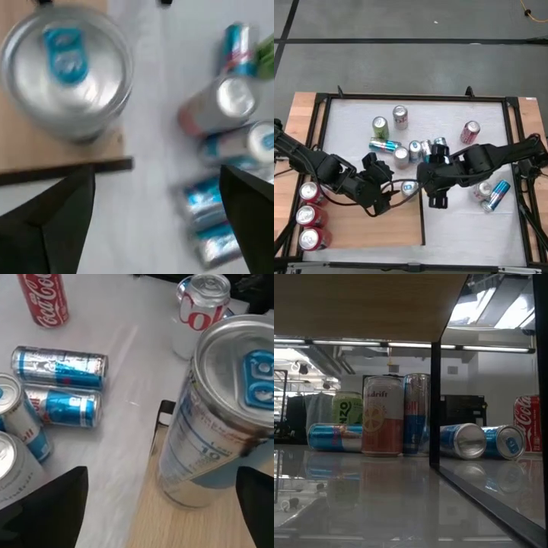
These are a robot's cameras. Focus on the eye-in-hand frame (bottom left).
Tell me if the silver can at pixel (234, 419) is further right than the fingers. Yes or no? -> Yes
